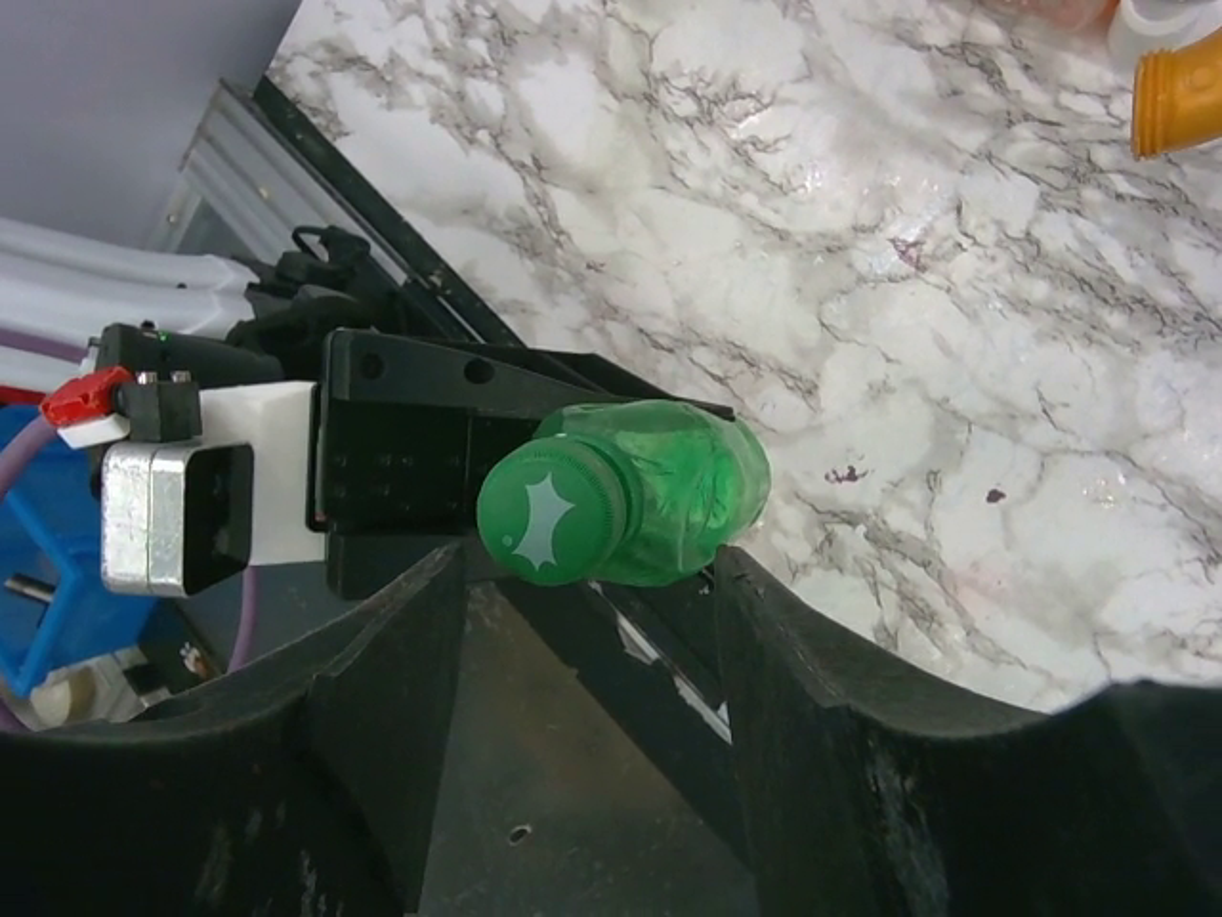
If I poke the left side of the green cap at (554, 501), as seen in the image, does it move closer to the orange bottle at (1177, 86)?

yes

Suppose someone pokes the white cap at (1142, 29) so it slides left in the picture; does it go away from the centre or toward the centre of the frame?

toward the centre

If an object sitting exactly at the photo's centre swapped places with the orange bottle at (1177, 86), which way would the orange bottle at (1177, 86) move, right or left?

left

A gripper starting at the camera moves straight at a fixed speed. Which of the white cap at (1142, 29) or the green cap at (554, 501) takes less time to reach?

the green cap

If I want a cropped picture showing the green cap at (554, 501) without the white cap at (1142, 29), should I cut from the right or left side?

right

